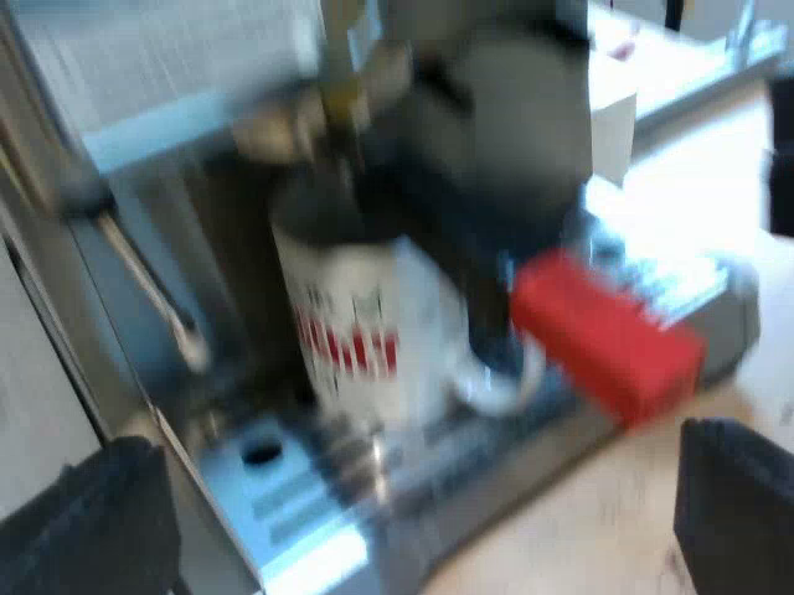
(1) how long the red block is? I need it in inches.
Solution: ~1.9 inches
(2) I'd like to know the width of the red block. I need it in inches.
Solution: ~1.0 inches
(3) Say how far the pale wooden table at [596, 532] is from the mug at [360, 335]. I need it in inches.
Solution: ~6.0 inches
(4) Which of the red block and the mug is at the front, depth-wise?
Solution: the red block
